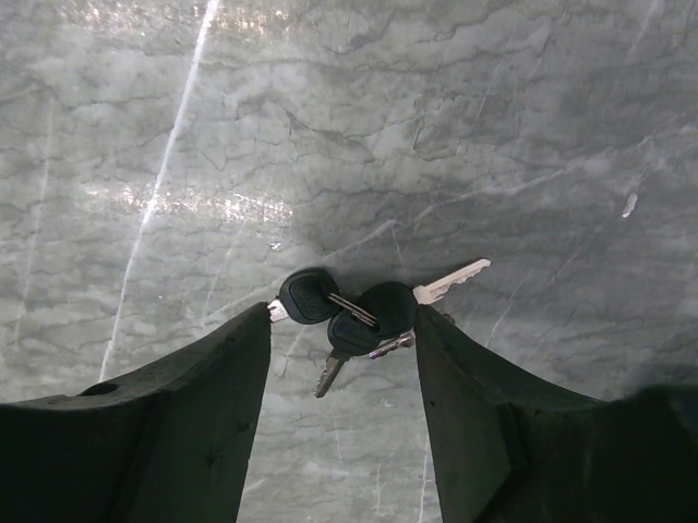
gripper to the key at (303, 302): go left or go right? left
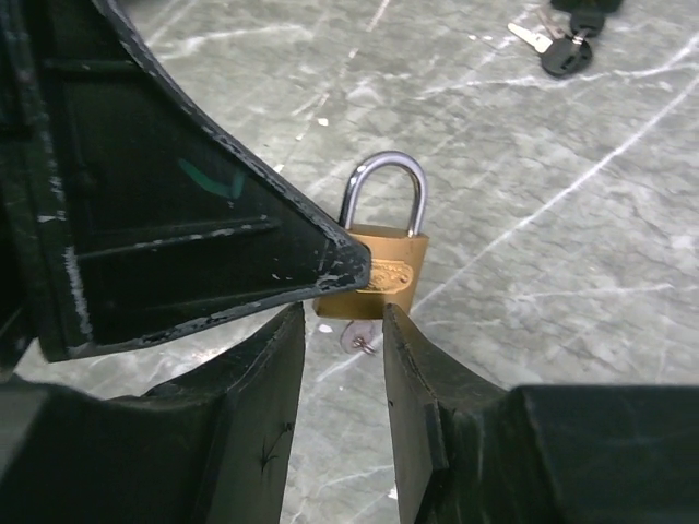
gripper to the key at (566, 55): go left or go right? right
